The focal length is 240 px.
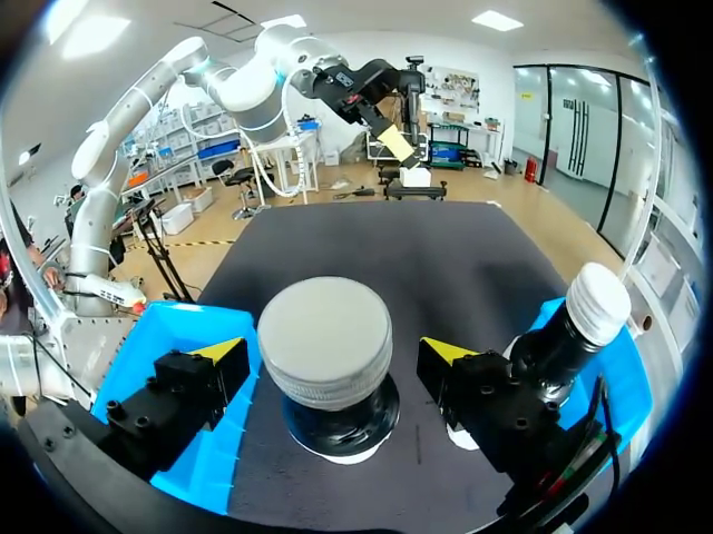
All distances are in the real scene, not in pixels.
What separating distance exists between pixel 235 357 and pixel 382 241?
1.242 feet

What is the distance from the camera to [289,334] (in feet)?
0.247

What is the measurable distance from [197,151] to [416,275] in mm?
4801

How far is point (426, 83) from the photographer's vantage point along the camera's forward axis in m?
3.058

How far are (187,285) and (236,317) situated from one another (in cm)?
169.9

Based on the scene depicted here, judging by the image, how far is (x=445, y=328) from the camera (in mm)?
278

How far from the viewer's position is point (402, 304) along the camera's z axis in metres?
0.320

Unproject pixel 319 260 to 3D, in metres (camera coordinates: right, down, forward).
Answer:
(-0.042, 0.000, 0.408)

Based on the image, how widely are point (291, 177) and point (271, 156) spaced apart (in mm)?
1079

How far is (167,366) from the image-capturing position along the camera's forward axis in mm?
62

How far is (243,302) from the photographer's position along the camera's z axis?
337mm

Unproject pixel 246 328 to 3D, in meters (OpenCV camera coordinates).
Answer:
(-0.099, 0.070, 0.220)

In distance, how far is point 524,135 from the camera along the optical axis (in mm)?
3014

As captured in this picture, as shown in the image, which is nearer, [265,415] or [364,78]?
[265,415]

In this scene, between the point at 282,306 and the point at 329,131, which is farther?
the point at 329,131

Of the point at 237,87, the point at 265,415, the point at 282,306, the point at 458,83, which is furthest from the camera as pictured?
the point at 458,83

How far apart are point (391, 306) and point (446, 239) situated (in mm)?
211

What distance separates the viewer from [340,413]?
0.262 ft

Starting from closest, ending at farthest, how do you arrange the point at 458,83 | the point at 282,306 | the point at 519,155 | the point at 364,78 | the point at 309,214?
the point at 282,306 → the point at 364,78 → the point at 309,214 → the point at 458,83 → the point at 519,155

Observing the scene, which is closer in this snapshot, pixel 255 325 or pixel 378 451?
pixel 378 451

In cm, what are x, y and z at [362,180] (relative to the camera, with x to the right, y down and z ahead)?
(24.8, -105.3, 297.7)

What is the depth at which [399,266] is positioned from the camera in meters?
0.385

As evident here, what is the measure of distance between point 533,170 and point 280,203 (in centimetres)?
403.0
